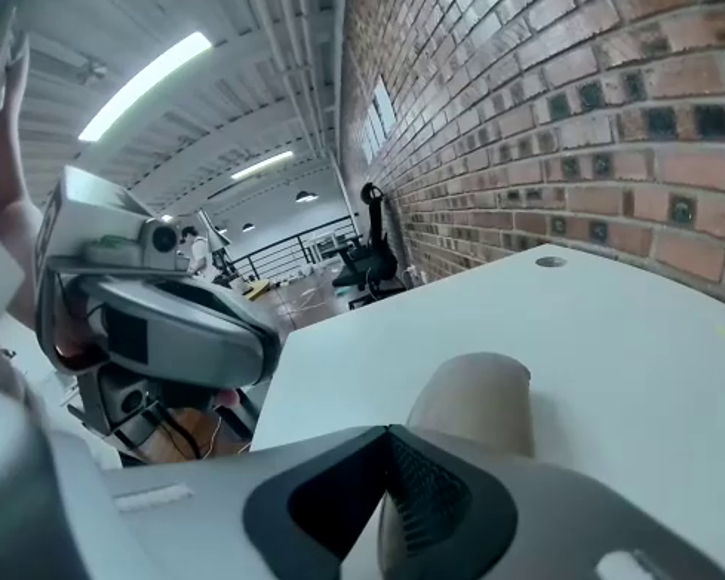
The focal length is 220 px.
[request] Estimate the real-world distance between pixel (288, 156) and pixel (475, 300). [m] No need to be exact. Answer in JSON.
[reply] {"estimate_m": 4.66}
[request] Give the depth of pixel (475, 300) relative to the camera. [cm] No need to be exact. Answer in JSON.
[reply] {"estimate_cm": 30}
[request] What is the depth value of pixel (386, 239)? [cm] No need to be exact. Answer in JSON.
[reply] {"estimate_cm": 199}
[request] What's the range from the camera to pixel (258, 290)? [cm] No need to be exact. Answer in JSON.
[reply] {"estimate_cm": 117}
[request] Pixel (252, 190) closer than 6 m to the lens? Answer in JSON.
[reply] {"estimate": true}
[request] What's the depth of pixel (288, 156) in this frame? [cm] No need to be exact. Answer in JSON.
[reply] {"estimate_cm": 392}
